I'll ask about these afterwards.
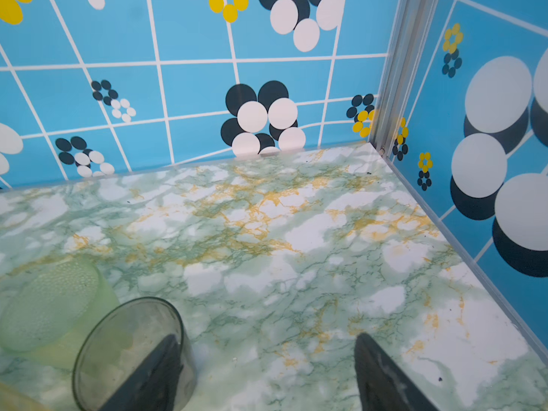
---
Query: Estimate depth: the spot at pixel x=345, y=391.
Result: about 215 millimeters
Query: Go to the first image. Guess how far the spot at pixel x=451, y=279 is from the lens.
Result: about 285 millimeters
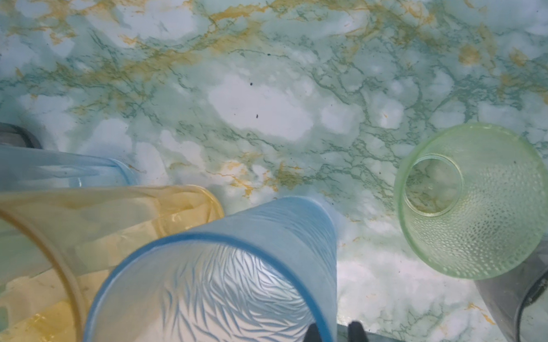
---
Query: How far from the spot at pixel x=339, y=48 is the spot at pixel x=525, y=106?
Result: about 146 millimeters
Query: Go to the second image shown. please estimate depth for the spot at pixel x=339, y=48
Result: about 213 millimeters
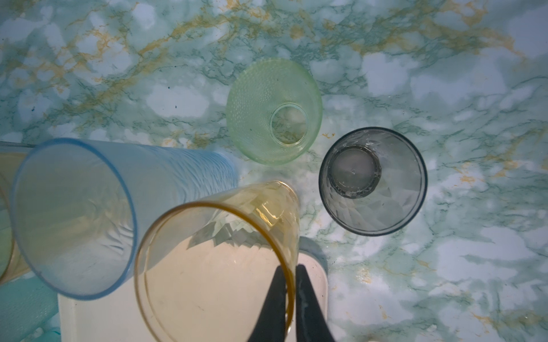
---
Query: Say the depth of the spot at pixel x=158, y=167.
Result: about 119 millimeters
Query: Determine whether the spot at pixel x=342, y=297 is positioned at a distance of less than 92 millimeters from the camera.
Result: no
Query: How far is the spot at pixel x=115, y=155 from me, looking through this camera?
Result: about 98 millimeters
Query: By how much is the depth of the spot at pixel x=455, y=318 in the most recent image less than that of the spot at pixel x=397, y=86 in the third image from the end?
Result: 253 millimeters
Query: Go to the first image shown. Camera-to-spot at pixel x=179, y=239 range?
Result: about 330 millimeters
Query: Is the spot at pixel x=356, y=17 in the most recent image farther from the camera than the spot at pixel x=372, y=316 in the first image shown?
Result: no
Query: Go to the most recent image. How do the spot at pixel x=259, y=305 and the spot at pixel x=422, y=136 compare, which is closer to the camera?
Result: the spot at pixel x=259, y=305
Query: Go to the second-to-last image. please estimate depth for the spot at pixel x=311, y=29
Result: about 218 millimeters
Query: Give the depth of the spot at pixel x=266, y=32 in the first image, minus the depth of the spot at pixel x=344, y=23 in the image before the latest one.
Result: 183 millimeters
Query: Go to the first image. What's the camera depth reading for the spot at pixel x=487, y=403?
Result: about 210 millimeters
